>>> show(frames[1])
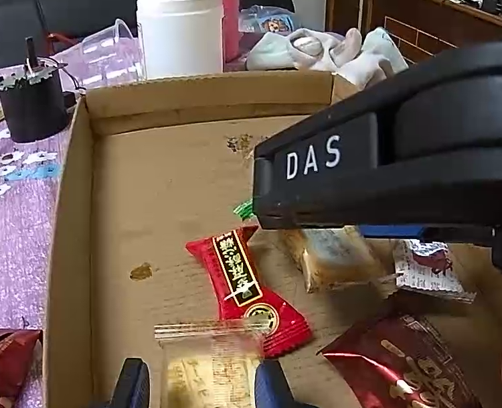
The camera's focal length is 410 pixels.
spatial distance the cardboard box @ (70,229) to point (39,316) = 4.4 cm
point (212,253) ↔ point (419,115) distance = 12.8 cm
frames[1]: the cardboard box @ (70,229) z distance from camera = 18.2 cm
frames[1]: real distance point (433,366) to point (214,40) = 34.2 cm
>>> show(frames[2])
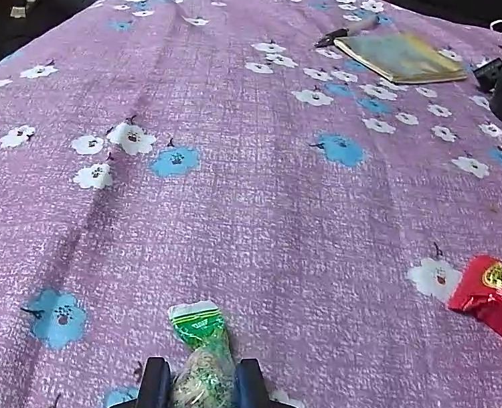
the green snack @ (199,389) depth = 10.1 cm
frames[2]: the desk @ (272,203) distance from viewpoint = 18.2 cm
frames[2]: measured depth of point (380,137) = 23.7 cm
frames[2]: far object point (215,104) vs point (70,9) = Point (70,9)
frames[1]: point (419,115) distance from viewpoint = 5.8 cm
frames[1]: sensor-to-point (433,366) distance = 13.0 cm
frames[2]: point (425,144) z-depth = 23.9 cm
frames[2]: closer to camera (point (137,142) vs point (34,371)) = Point (34,371)
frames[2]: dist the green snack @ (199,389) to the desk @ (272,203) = 9.8 cm
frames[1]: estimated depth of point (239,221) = 22.3 cm
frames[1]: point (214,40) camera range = 37.7 cm
